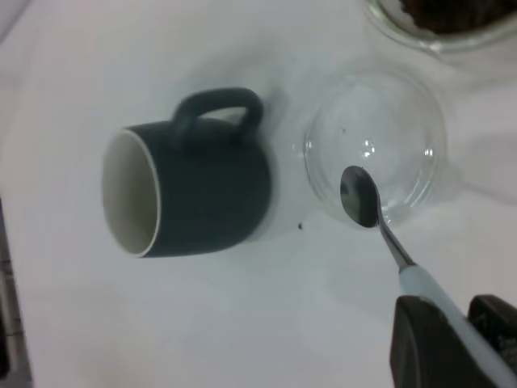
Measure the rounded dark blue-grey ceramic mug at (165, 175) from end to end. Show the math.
Real size ~ 11.2 cm
Edges: (102, 183), (268, 164)
Size in the image = sqrt((268 - 102)**2 + (183 - 164)**2) = 167 px
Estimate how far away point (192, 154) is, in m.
0.295
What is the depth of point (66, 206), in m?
0.614
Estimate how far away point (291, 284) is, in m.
0.334
